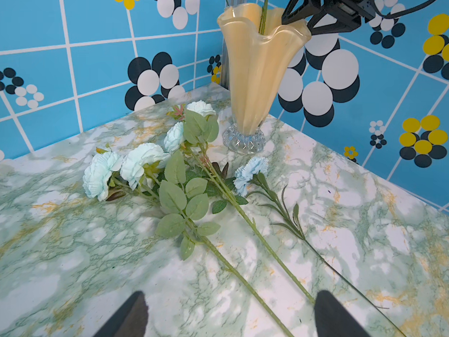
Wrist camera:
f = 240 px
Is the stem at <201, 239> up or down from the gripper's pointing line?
down

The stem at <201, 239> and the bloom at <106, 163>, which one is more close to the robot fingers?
the stem

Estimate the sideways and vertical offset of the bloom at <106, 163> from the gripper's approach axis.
184 mm left, then 72 mm down

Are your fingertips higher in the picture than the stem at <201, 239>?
no

